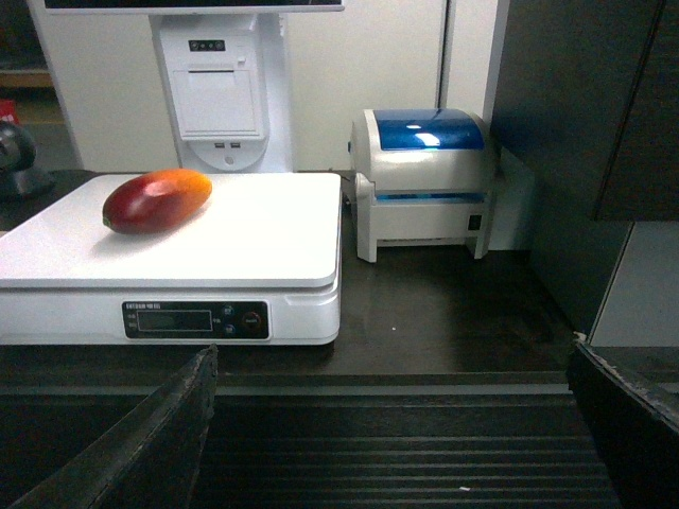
(1) Find a mango. Give the pixel, then the depth in m.
Solution: (157, 200), 0.416 metres
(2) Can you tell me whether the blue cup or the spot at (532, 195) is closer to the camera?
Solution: not found
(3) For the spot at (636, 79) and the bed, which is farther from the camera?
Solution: not in view
